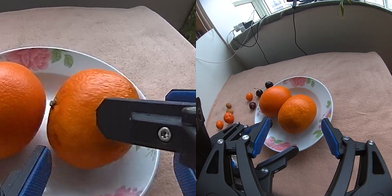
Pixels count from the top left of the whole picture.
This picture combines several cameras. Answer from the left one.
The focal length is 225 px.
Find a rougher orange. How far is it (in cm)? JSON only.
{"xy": [78, 118], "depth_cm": 13.1}
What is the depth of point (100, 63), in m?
0.228
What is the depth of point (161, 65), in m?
0.311
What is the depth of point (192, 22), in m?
0.783
